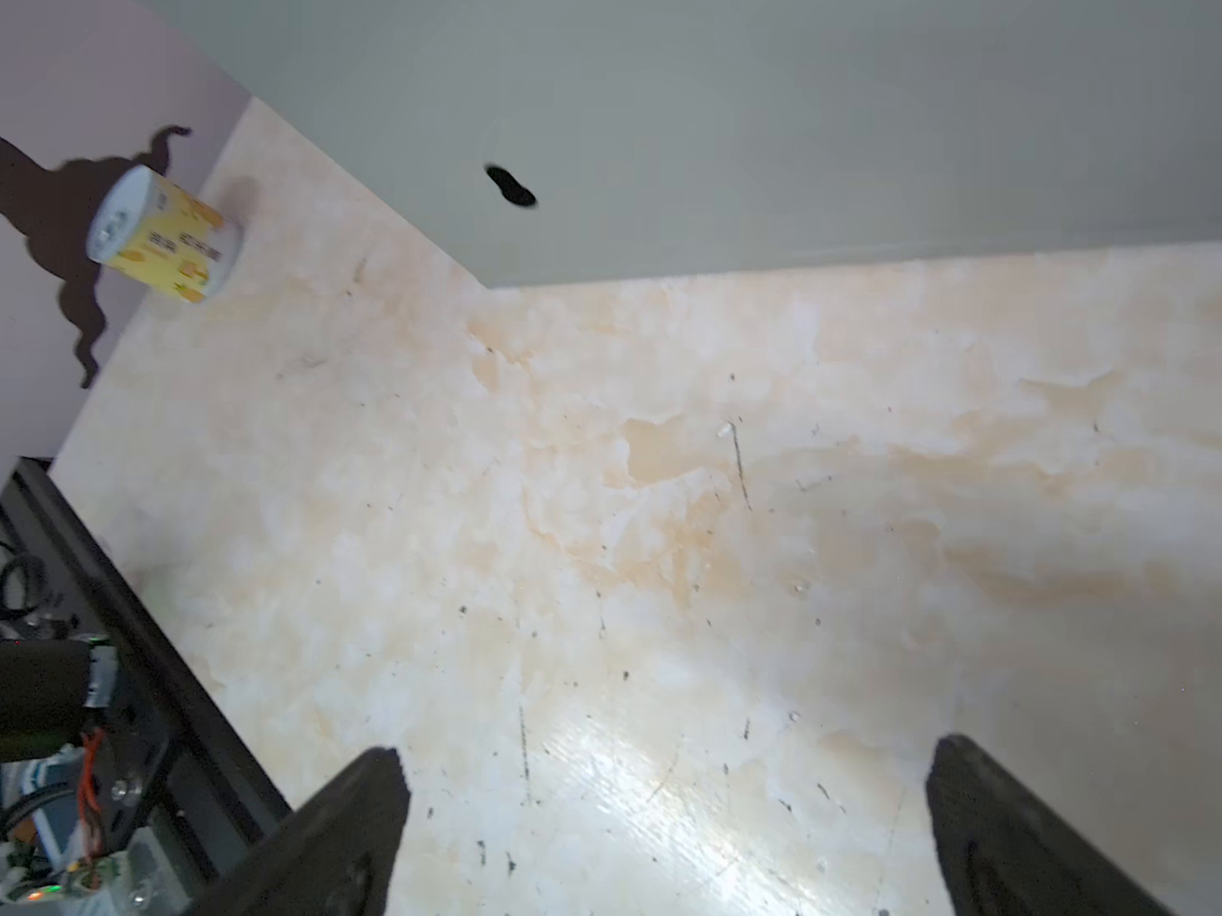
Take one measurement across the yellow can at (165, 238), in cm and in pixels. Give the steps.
Real size ≈ 6.9 cm
Edge pixels: (141, 281), (190, 195)
Size in pixels = √((190 − 141)² + (281 − 195)²) = 99 px
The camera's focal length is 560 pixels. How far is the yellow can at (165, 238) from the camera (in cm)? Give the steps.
Distance from the camera = focal length × real size / size in pixels = 560 × 6.9 / 99 = 39.0 cm
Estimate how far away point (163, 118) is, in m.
0.533
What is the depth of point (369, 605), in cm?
28.6
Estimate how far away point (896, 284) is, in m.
0.215
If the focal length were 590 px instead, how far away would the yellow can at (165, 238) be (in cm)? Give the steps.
Distance from the camera = focal length × real size / size in pixels = 590 × 6.9 / 99 = 41.1 cm
